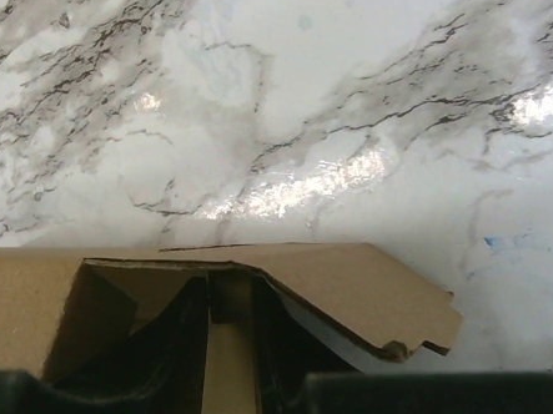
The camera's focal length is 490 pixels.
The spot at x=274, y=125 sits 6.0 inches from the camera.
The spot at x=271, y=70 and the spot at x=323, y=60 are 0.7 inches apart.
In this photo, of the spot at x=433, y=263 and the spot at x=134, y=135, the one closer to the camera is the spot at x=433, y=263.
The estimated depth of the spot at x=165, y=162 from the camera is 6.7 inches.
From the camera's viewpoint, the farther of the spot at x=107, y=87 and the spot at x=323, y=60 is the spot at x=107, y=87.
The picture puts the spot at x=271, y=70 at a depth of 6.0 inches.
